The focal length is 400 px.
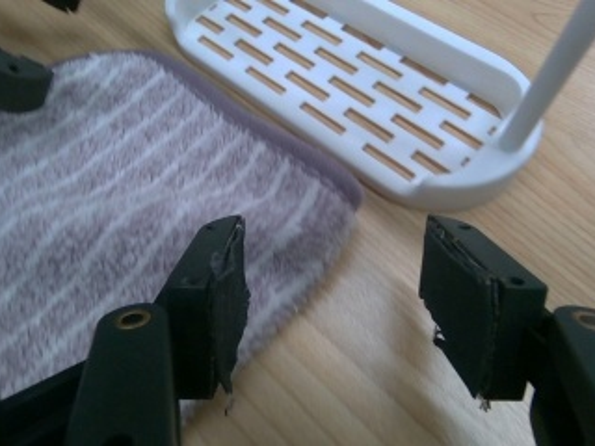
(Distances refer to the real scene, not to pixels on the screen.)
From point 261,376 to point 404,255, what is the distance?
6.0 cm

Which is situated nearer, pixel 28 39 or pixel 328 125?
pixel 328 125

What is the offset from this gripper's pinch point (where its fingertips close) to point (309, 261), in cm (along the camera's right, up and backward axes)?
(-0.5, -0.4, -1.9)

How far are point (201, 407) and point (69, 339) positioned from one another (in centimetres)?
4.6

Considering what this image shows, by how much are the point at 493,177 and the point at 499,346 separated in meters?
0.07

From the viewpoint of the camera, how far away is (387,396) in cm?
11.7

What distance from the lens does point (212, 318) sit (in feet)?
0.23

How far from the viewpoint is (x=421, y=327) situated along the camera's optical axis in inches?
4.87

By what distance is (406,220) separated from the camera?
13.9 centimetres

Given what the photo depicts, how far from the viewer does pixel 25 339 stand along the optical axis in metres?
0.13

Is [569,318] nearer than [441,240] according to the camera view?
Yes

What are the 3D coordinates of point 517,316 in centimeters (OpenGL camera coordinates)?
(3.9, -1.7, -7.1)

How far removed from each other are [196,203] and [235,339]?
0.06 metres

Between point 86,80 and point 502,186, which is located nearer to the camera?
point 502,186

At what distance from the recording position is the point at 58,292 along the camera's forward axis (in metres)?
0.13

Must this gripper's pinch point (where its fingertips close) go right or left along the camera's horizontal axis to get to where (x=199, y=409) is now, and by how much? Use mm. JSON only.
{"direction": "left", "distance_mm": 38}

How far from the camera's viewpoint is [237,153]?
151 mm

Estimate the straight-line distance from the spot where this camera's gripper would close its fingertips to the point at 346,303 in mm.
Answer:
25

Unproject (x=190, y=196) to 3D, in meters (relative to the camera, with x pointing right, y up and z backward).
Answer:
(-0.037, 0.009, -0.141)

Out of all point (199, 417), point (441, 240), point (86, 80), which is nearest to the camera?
point (441, 240)

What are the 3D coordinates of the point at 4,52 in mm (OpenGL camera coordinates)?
(-100, 58, -137)

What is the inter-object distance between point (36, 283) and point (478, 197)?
0.15 metres

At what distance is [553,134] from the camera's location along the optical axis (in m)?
0.15

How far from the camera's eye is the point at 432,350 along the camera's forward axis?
0.12 metres

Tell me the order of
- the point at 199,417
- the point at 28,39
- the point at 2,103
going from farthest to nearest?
the point at 28,39
the point at 2,103
the point at 199,417

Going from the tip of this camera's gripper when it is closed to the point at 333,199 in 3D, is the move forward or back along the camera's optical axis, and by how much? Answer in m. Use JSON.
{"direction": "forward", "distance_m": 0.027}

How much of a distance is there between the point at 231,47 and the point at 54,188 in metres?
0.09
